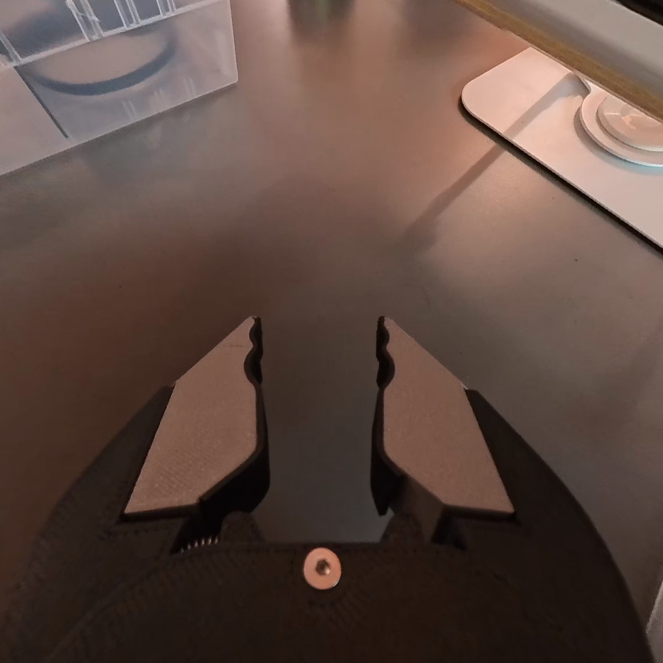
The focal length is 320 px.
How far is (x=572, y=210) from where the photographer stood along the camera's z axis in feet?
0.742

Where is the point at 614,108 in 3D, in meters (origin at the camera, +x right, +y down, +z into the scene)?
(0.207, -0.163, 0.253)

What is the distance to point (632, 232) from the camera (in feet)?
0.724

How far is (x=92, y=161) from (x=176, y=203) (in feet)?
0.239

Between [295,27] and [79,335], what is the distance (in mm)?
321

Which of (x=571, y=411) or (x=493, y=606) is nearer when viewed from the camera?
(x=493, y=606)

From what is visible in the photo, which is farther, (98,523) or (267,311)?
(267,311)

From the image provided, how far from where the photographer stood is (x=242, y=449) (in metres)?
0.071

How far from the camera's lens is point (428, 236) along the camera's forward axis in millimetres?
211

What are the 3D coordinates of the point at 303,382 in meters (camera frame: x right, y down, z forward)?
(-0.015, 0.027, 0.166)

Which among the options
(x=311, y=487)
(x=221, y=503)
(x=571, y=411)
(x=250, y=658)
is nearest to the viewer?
(x=250, y=658)

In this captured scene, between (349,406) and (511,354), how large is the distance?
3.74 inches

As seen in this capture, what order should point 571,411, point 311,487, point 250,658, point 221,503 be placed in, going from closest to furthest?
point 250,658
point 221,503
point 311,487
point 571,411

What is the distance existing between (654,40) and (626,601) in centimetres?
19.5

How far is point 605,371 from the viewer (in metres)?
0.178

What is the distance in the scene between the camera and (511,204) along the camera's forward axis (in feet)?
0.742

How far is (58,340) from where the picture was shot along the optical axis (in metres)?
0.168

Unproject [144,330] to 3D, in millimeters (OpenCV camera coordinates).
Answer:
(-104, 0, 174)

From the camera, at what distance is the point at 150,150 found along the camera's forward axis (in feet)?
0.756

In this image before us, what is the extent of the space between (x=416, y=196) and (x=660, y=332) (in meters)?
0.163

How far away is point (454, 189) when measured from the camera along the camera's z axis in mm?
229

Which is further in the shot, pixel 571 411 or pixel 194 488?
pixel 571 411

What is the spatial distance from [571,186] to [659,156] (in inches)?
2.56
